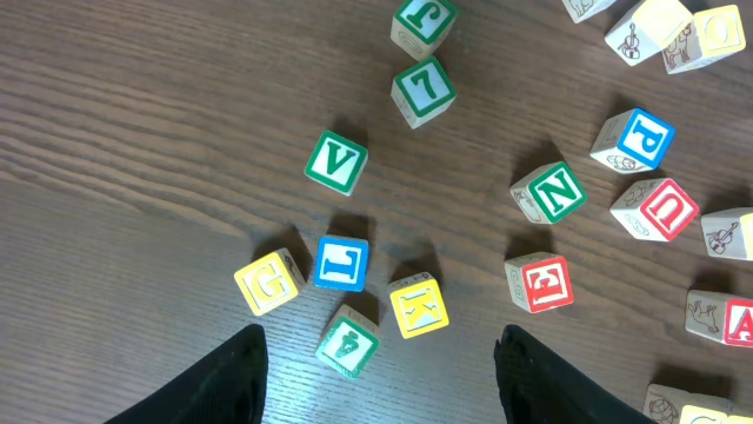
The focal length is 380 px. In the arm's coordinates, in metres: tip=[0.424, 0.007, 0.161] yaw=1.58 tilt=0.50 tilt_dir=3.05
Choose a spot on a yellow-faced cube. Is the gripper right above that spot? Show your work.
Yellow-faced cube: at (271, 280)
Where the gripper would land: (364, 277)
Gap right in the image ≈ -0.056 m
Gap up in the image ≈ -0.002 m
Image right, in the arm's axes = (cos(yaw), sin(yaw)) = (cos(1.58), sin(1.58)) = (-0.009, 1.000)
Image up, in the arm's axes = (-sin(yaw), cos(yaw)) = (-1.000, -0.009)
Move = gap right × image right + gap up × image up = -0.056 × (-0.009, 1.000) + (-0.002) × (-1.000, -0.009) = (0.003, -0.056) m
New position = tip + move = (0.424, 0.007) + (0.003, -0.056) = (0.427, -0.049) m
Distance to move = √(0.003² + (-0.056)²) = 0.056 m
Lined up (within 0.02 m)? 0.056 ≥ 0.02, so no
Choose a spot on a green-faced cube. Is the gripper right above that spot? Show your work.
Green-faced cube: at (547, 193)
Where the gripper would land: (364, 277)
Gap right in the image ≈ 0.113 m
Gap up in the image ≈ 0.053 m
Image right, in the arm's axes = (cos(yaw), sin(yaw)) = (cos(1.58), sin(1.58)) = (-0.009, 1.000)
Image up, in the arm's axes = (-sin(yaw), cos(yaw)) = (-1.000, -0.009)
Move = gap right × image right + gap up × image up = 0.113 × (-0.009, 1.000) + 0.053 × (-1.000, -0.009) = (-0.054, 0.113) m
New position = tip + move = (0.424, 0.007) + (-0.054, 0.113) = (0.370, 0.120) m
Distance to move = √((-0.054)² + 0.113²) = 0.125 m
Lined up (within 0.02 m)? 0.125 ≥ 0.02, so no
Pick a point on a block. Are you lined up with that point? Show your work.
Block: at (425, 94)
Where the gripper would land: (364, 277)
Gap right in the image ≈ 0.036 m
Gap up in the image ≈ 0.113 m
Image right, in the arm's axes = (cos(yaw), sin(yaw)) = (cos(1.58), sin(1.58)) = (-0.009, 1.000)
Image up, in the arm's axes = (-sin(yaw), cos(yaw)) = (-1.000, -0.009)
Move = gap right × image right + gap up × image up = 0.036 × (-0.009, 1.000) + 0.113 × (-1.000, -0.009) = (-0.113, 0.035) m
New position = tip + move = (0.424, 0.007) + (-0.113, 0.035) = (0.311, 0.042) m
Distance to move = √((-0.113)² + 0.035²) = 0.118 m
Lined up (within 0.02 m)? 0.118 ≥ 0.02, so no
